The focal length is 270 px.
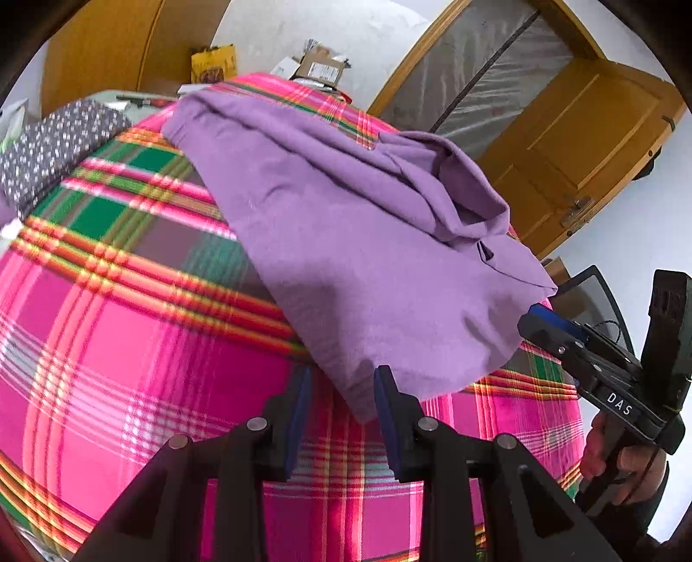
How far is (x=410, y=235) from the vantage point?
9.64 inches

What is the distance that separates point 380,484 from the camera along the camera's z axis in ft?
0.404

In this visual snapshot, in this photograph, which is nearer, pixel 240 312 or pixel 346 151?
pixel 240 312

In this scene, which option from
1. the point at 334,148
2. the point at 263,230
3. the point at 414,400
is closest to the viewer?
the point at 414,400

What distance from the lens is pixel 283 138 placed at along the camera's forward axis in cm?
19.3

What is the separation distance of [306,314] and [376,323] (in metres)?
0.046

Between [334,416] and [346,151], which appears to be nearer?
[334,416]

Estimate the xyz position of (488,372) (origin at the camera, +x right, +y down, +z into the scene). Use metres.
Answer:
(0.131, 0.063, 0.208)

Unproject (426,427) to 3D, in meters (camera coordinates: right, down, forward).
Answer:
(0.026, 0.039, 0.075)

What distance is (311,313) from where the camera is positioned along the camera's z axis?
0.507 feet

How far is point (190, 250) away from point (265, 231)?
0.168 feet

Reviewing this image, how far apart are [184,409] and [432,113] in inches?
72.25

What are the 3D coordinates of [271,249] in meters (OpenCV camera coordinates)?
(-0.046, -0.034, 0.162)

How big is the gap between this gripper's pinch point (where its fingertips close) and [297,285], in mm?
60

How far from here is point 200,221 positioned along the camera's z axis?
0.503ft

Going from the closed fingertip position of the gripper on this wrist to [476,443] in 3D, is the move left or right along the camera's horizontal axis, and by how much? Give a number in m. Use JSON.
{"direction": "right", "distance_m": 0.045}

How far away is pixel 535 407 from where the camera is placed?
237 millimetres

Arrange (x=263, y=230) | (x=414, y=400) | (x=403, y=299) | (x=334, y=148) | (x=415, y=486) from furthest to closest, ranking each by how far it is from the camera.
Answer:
(x=334, y=148) > (x=403, y=299) > (x=263, y=230) > (x=415, y=486) > (x=414, y=400)

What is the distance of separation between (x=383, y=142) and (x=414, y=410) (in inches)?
10.57

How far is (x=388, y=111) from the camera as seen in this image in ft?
4.285

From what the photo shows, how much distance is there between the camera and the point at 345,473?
0.119 metres

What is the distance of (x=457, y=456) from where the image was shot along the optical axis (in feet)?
0.200

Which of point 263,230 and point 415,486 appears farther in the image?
point 263,230

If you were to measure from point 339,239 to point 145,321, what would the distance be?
5.57 inches

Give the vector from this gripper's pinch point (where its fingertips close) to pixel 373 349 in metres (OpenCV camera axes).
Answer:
(0.018, -0.007, 0.029)

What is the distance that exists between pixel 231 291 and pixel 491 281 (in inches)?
11.66

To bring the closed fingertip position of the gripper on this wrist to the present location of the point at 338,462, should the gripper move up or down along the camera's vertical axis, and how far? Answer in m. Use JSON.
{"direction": "down", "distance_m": 0.048}
